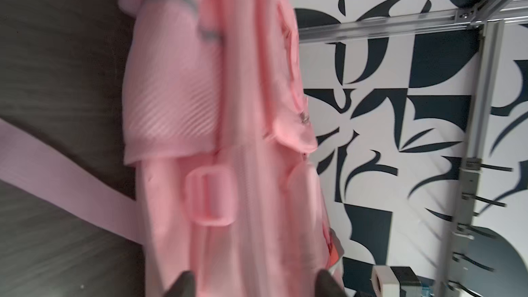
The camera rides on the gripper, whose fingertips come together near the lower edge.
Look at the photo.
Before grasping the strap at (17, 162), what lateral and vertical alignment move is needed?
Left by 12.9 cm, up by 2.8 cm.
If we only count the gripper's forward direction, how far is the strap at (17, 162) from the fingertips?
5.2 cm.
